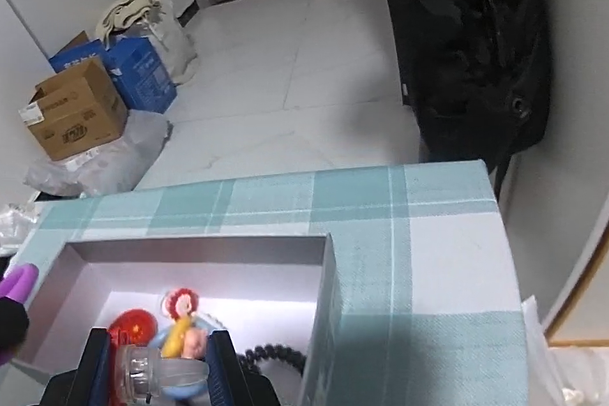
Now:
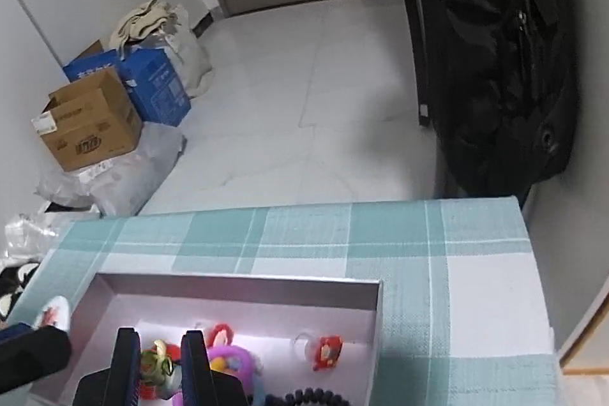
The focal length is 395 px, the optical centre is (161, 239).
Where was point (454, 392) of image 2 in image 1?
[417, 348]
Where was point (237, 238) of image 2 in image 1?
[205, 209]
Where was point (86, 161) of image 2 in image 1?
[73, 149]
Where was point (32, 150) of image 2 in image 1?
[19, 141]
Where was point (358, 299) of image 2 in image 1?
[310, 254]
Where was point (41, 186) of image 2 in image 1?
[30, 176]
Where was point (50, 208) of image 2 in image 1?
[39, 197]
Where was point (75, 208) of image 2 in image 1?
[64, 196]
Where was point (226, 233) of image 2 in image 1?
[194, 205]
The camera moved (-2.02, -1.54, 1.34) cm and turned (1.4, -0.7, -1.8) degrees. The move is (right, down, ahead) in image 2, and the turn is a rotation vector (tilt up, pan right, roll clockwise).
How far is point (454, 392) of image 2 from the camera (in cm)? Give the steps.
Match in image 1: (417, 348)
Lens distortion: too large to triangulate
Depth by eye ≈ 15.7 cm
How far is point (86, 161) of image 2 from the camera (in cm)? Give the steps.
Match in image 1: (73, 149)
Lens distortion: small
Corrected for the turn = (73, 149) rotated by (-1.4, 0.7, 1.8) degrees = (81, 157)
Parallax in x = 81 - 86 = -5 px, too small to triangulate
Depth by eye ≈ 118.9 cm
